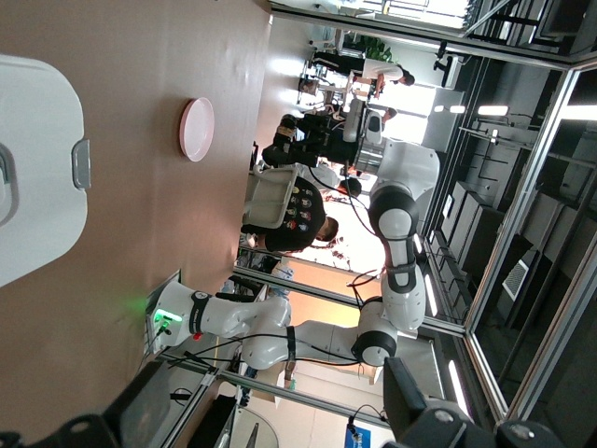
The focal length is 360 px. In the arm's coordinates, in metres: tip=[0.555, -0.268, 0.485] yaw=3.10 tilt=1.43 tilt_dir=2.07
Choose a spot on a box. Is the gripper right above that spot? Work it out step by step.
Box: at (36, 178)
Where the gripper would land: left of the picture
Offset right in the picture ≈ 0.132 m
Offset up in the picture ≈ -0.156 m
Picture right, in the arm's axes = (cos(yaw), sin(yaw)) = (cos(3.10), sin(3.10)) = (-0.999, 0.042)
Picture up, in the arm's axes = (-sin(yaw), cos(yaw)) = (-0.042, -0.999)
Move = offset right × picture right + offset up × picture up = 0.132 × (-0.999, 0.042) + (-0.156) × (-0.042, -0.999) = (-0.125, 0.161) m
Goal = tip + move = (0.555, -0.268) + (-0.125, 0.161) = (0.430, -0.107) m
Distance to move = √((-0.125)² + 0.161²) = 0.204 m
Lined up (within 0.02 m)? 0.204 ≥ 0.02, so no
